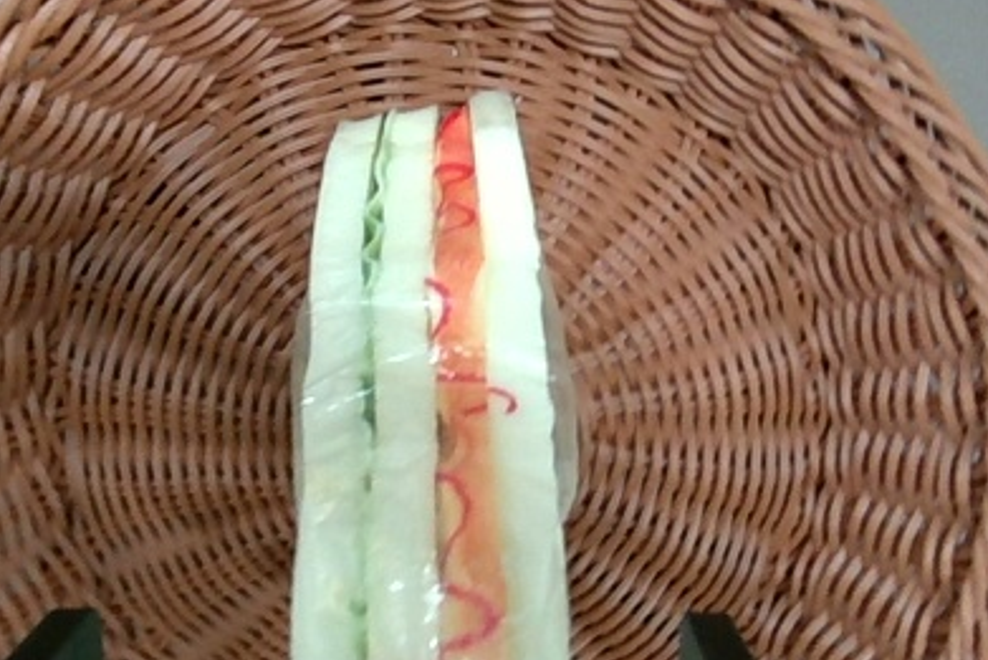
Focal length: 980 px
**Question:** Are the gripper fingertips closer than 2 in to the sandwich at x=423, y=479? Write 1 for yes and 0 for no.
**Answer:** 1

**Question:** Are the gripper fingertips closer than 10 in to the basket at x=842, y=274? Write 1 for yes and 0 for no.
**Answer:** 1

